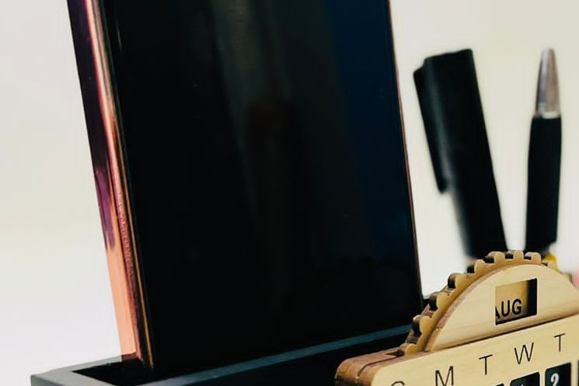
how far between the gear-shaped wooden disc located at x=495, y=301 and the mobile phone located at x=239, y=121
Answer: About 81 mm apart.
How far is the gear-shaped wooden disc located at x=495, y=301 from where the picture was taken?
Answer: Estimated at 369 mm.
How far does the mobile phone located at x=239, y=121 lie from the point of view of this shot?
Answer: About 356 mm.
